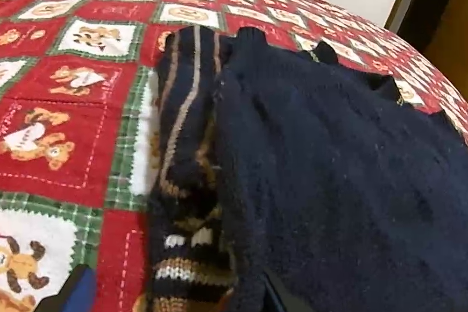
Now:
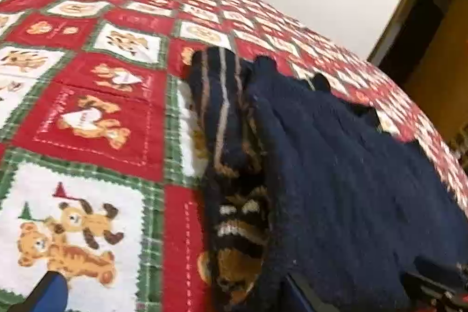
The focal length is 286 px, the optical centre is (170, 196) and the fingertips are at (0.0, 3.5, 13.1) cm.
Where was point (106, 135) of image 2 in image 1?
[46, 155]
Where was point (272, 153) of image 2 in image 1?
[228, 162]
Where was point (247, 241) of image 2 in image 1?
[194, 284]
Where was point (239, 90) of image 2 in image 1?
[216, 73]
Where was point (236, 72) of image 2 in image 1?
[215, 52]
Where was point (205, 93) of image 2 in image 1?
[168, 84]
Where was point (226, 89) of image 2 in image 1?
[199, 74]
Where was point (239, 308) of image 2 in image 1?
out of view
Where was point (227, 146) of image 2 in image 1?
[177, 155]
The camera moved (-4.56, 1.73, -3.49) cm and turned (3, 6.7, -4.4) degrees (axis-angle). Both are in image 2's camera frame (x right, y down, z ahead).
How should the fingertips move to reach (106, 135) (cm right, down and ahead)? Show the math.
Same point in image 1: (46, 155)
Lens distortion: large, but it mostly cancels out here
Without the rotation = (46, 155) rotated by (-3, -6.7, 4.4) degrees = (8, 157)
Disparity in x = 8 - 106 = -98 px
Pixels from centre = 8 - 170 = -162 px
Depth = (focal length · move right - pixels from centre · move ahead) / disparity = (286 · (-4.56) - (-162) · (-3.49)) / (-98) = (-1304.16 - 565.38) / (-98) = -1869.54 / (-98) = 19.1 cm
Right of the camera ≈ -4.4 cm
Down from the camera ≈ -4.2 cm
Offset = (right, down, depth) - fingertips = (-4.4, -4.2, 19.1) - (0.0, 3.5, 13.1) = (-4.4, -7.7, 6.0) cm
If I closed now, would that point be between the fingertips? no
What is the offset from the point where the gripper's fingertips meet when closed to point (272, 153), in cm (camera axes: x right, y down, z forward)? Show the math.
Same point in image 1: (228, 162)
Lens distortion: small
Without the rotation = (228, 162) rotated by (-3, -6.7, 4.4) degrees = (195, 181)
Disparity in x = 195 - 272 = -77 px
Pixels from centre = 195 - 170 = 25 px
Depth = (focal length · move right - pixels from centre · move ahead) / disparity = (286 · (-4.56) - 25 · (-3.49)) / (-77) = (-1304.16 - (-87.25)) / (-77) = -1216.91 / (-77) = 15.8 cm
Right of the camera ≈ 5.9 cm
Down from the camera ≈ -2.5 cm
Offset = (right, down, depth) - fingertips = (5.9, -2.5, 15.8) - (0.0, 3.5, 13.1) = (5.9, -6.0, 2.7) cm
If I closed now, would that point be between the fingertips? no
